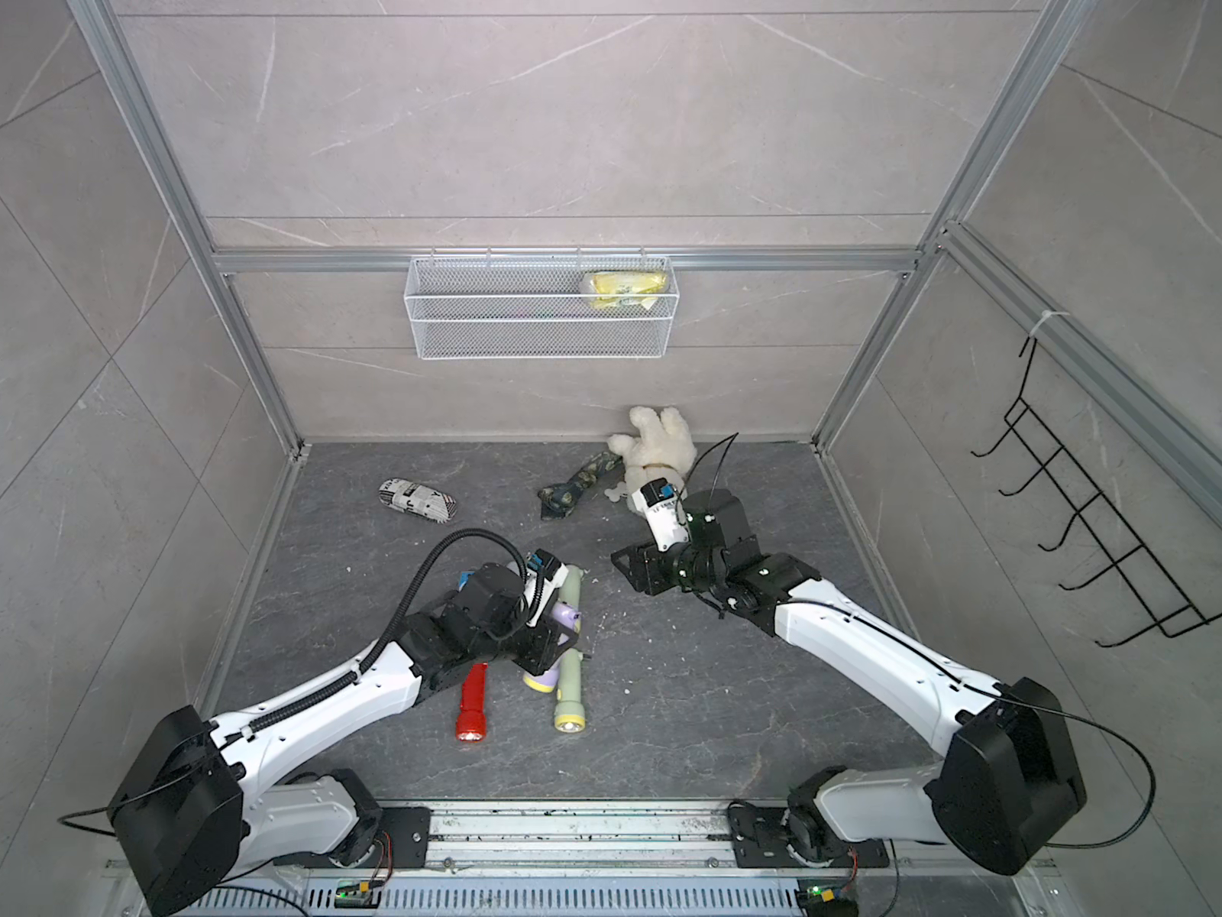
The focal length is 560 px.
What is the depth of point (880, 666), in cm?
48.4
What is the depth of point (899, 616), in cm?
101.9
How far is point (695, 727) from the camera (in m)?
0.847
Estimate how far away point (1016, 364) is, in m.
0.753
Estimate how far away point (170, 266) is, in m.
0.865
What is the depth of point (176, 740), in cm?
42.6
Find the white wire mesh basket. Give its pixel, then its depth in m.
(580, 309), 0.913 m
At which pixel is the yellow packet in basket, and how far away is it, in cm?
(615, 288), 86.3 cm
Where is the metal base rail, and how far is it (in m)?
(489, 860), 0.744 m
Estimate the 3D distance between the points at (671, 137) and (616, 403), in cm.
50.3
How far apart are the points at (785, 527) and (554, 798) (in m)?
0.658
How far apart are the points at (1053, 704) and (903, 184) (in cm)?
78.7
